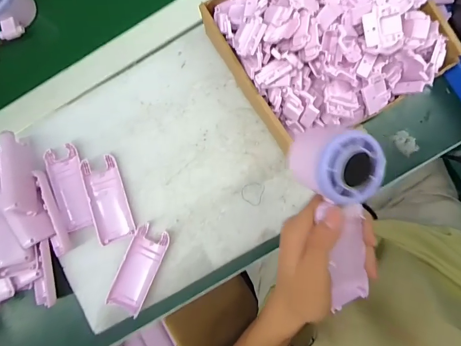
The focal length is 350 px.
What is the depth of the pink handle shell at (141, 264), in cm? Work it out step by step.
Edges: (166, 231), (129, 313)
True size ~ 10.7 cm
Size in pixels = sqrt((166 - 129)**2 + (313 - 231)**2) = 90 px
Distance from the camera = focal length * true size / size in pixels = 350 * 10.7 / 90 = 41.6 cm
